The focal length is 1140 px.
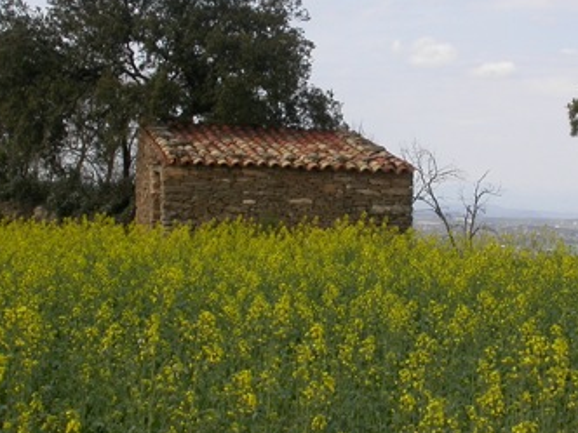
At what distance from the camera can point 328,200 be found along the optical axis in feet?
78.0

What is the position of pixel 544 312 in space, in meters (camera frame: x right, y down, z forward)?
(2.32, 0.87, 10.29)

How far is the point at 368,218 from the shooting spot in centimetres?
2386

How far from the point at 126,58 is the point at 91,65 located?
870 millimetres

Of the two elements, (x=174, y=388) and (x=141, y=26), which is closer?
(x=174, y=388)

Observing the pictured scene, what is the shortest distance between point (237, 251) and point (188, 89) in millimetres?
13420

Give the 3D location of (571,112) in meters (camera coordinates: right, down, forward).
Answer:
(6.94, -2.56, 27.51)

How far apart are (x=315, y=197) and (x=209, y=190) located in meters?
2.22

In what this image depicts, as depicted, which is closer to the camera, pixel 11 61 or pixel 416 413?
pixel 416 413

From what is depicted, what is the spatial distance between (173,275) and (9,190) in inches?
840

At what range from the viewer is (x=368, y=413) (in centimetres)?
722

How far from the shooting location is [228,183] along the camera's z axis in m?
23.2

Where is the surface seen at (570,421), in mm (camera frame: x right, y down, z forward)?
(1801, 1316, 7278)

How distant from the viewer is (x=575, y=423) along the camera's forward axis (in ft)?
21.5

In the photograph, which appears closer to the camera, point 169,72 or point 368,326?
point 368,326

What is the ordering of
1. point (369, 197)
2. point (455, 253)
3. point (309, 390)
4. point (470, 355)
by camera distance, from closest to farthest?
point (309, 390), point (470, 355), point (455, 253), point (369, 197)

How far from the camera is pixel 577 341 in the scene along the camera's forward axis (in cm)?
899

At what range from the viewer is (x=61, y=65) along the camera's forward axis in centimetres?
2849

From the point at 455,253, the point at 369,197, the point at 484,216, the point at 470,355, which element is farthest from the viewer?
the point at 484,216

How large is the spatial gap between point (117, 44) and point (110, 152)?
2707 millimetres

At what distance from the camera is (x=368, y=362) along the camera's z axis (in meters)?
8.53

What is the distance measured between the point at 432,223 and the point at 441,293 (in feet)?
49.9

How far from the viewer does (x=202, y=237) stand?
56.2 feet
